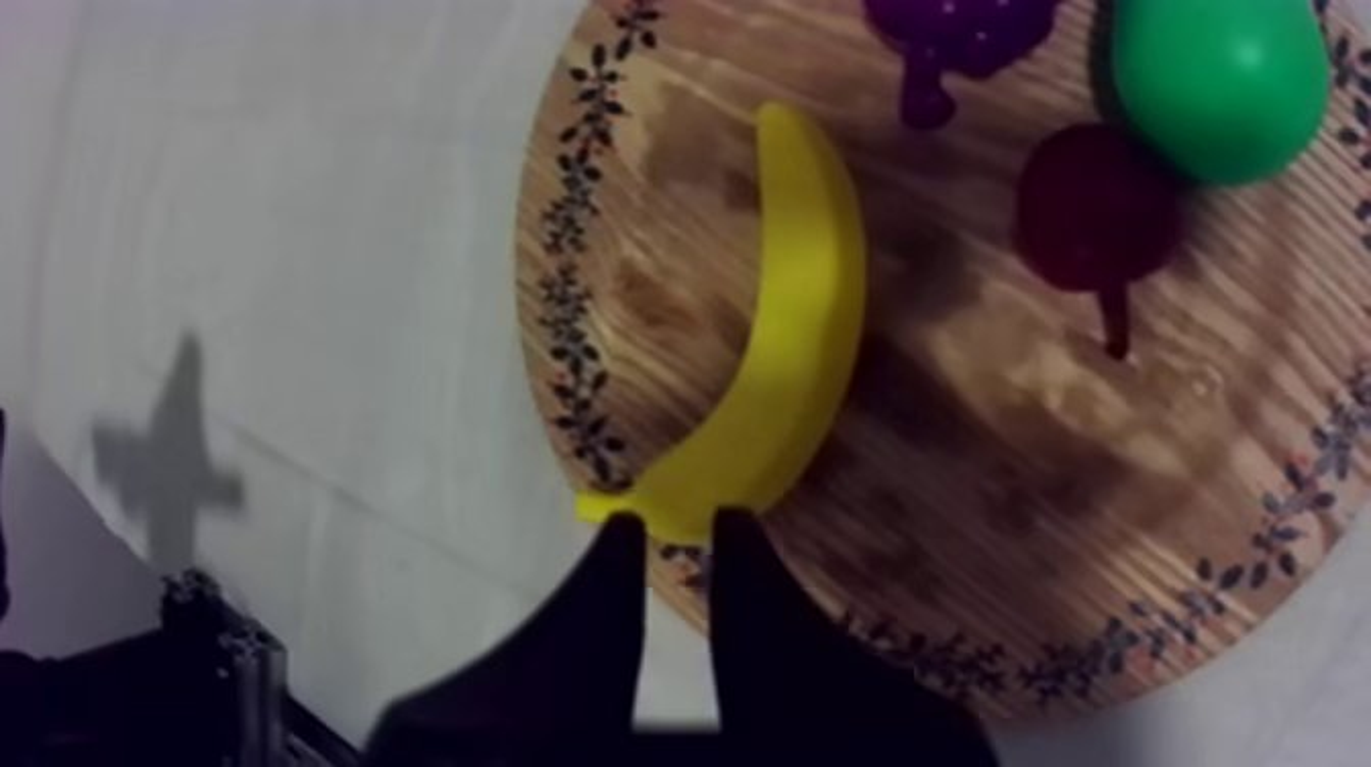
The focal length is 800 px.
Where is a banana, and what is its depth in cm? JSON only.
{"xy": [796, 347], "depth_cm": 21.9}
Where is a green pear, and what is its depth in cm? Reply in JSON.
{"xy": [1221, 74], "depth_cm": 15.1}
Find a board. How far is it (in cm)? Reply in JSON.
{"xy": [982, 490], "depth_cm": 23.5}
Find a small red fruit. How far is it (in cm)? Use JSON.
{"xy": [1102, 202], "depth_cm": 17.7}
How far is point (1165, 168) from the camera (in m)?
0.18
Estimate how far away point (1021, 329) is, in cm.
22.8
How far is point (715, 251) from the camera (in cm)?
26.4
